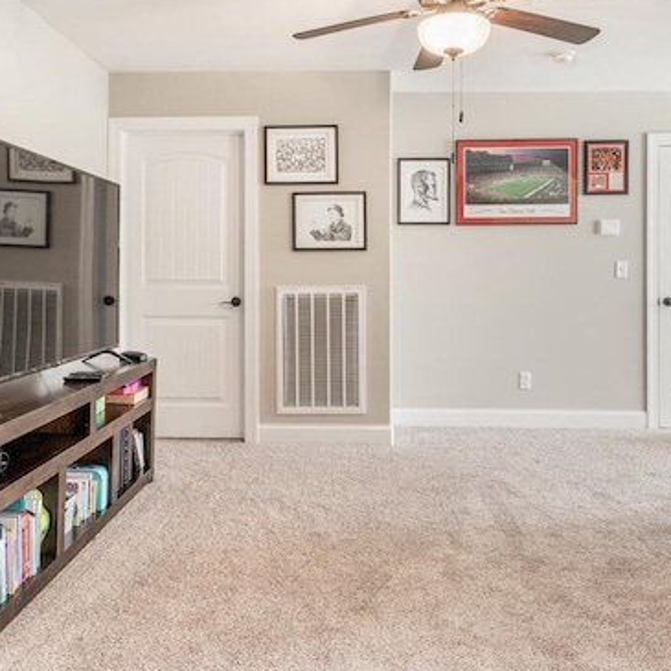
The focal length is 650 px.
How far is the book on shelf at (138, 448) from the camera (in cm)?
314.8
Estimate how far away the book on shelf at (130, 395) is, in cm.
299.8
